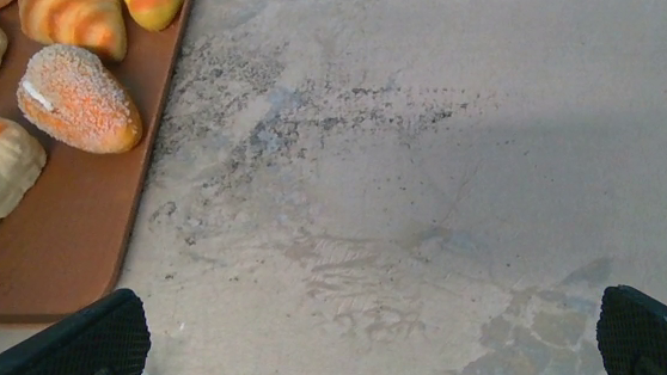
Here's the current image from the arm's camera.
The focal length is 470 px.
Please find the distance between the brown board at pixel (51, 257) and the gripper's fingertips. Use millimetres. about 306 millimetres
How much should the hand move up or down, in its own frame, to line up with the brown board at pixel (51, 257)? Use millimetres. 134 millimetres down
